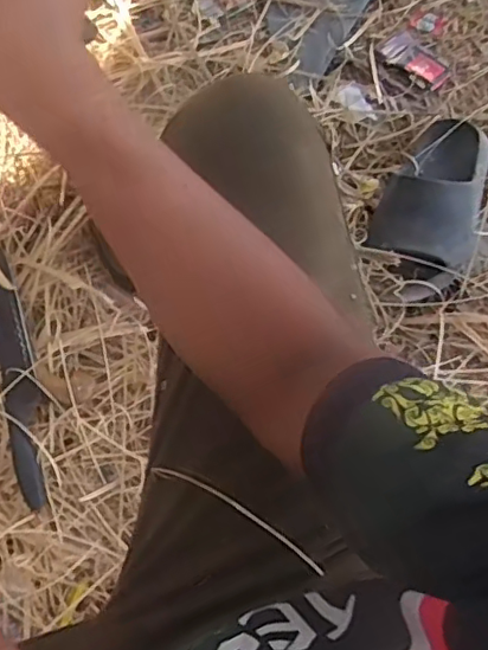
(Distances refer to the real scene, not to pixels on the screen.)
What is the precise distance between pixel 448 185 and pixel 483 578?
62.1cm

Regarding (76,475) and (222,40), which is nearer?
(76,475)

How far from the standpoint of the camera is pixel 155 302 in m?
0.366

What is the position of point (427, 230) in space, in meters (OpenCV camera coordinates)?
(0.223, -0.117, 0.826)

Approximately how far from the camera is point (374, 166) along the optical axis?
0.895 meters

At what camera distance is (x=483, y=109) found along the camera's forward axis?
0.931 metres

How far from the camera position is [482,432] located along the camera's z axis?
28.4 centimetres

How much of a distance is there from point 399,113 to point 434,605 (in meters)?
0.790

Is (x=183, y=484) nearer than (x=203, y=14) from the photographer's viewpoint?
Yes

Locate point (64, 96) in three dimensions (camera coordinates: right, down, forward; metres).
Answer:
(-0.094, -0.120, 0.335)

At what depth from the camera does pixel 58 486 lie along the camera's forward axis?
768 mm

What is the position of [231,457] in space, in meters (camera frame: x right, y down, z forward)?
(-0.009, 0.085, 0.440)

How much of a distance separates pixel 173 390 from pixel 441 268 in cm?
46.6

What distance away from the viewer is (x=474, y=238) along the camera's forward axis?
32.57 inches

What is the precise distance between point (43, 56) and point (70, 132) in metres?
0.041

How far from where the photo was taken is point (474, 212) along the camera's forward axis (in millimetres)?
828

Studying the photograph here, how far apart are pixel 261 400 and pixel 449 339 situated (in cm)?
52.9

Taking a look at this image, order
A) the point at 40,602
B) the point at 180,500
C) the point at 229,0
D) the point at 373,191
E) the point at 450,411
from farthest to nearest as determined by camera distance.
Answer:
the point at 229,0
the point at 373,191
the point at 40,602
the point at 180,500
the point at 450,411

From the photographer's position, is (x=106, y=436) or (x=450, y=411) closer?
(x=450, y=411)

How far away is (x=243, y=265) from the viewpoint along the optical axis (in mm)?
356

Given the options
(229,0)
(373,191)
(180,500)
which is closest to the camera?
(180,500)

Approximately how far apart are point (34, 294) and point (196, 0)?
0.503 meters

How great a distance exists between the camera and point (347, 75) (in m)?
0.933
